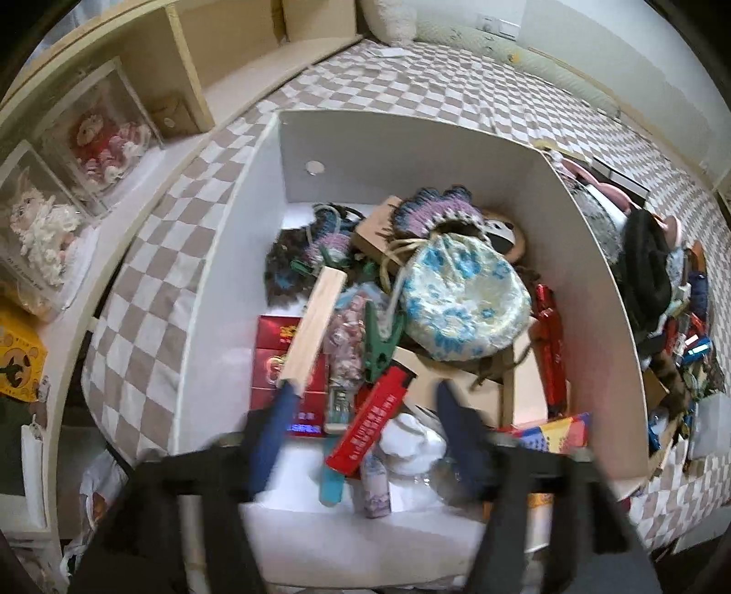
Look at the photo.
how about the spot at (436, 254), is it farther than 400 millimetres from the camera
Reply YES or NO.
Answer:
NO.
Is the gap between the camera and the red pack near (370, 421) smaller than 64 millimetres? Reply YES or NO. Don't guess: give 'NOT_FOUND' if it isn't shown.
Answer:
NO.
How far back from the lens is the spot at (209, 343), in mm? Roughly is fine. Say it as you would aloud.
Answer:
One hundred nineteen millimetres.
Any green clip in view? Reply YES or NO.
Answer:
YES.
